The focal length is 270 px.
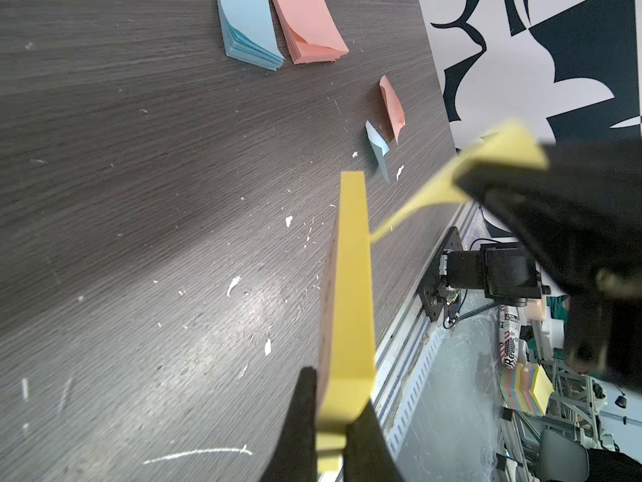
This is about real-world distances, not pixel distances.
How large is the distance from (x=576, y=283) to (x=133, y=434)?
0.236 metres

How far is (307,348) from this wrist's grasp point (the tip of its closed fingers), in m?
0.170

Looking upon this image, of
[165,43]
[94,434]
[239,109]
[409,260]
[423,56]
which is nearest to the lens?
[94,434]

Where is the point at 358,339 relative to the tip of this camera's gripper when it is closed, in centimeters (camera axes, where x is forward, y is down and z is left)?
(-3.7, -2.7, -0.7)

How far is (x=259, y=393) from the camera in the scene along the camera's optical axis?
0.724 feet

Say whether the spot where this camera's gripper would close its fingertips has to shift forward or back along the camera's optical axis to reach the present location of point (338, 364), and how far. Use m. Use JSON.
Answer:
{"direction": "back", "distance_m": 0.041}

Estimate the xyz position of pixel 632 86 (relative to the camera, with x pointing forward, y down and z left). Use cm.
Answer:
(45.9, -25.7, -55.6)

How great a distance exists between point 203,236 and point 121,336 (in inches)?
2.86

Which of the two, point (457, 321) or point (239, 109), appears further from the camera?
point (457, 321)

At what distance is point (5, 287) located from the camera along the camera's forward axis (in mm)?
130

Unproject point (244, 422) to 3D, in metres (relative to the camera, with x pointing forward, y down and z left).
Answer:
(0.211, 0.129, 0.058)

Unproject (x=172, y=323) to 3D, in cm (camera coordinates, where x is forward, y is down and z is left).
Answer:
(17.9, 5.0, 9.7)

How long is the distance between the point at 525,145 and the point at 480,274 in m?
0.408

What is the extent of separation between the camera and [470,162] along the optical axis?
9.1 centimetres

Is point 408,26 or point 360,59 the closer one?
point 360,59

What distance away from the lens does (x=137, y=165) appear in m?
0.169

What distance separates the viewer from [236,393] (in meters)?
0.207

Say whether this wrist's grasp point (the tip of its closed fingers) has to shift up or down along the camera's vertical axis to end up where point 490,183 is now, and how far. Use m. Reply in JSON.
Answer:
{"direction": "up", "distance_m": 0.066}

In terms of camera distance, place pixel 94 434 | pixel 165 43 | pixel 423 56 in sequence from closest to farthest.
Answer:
pixel 94 434 < pixel 165 43 < pixel 423 56

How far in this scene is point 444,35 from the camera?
578 millimetres

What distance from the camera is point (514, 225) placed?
10.4 cm

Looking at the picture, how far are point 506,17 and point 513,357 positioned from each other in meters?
0.731

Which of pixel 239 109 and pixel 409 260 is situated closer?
pixel 239 109

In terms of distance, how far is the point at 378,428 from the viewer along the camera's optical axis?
69 millimetres

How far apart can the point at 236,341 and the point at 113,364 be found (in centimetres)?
7.5

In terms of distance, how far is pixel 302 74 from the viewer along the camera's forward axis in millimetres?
276

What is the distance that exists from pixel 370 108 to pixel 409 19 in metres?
0.258
